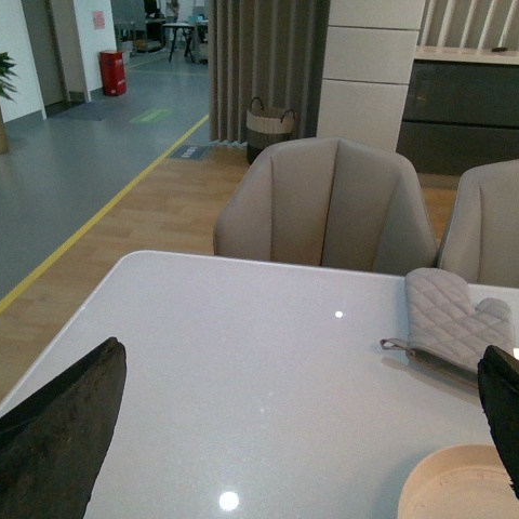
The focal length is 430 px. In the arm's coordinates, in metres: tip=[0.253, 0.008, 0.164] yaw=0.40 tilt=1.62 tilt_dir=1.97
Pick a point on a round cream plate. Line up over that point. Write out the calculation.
Round cream plate: pixel (461, 491)
Spot straight below the gripper: below the image
Gap right in the image ≈ 0.199 m
Gap up in the image ≈ 0.190 m
Image right, in the arm's axes = (cos(yaw), sin(yaw)) = (cos(0.40), sin(0.40)) = (0.921, 0.389)
Image up, in the arm's axes = (-sin(yaw), cos(yaw)) = (-0.389, 0.921)
Move = gap right × image right + gap up × image up = 0.199 × (0.921, 0.389) + 0.190 × (-0.389, 0.921) = (0.109, 0.252) m
Target = tip + move = (0.253, 0.008) + (0.109, 0.252) = (0.362, 0.260) m
Distance to move = √(0.109² + 0.252²) = 0.275 m
Lined up to begin with (within 0.02 m)? 0.275 ≥ 0.02, so no
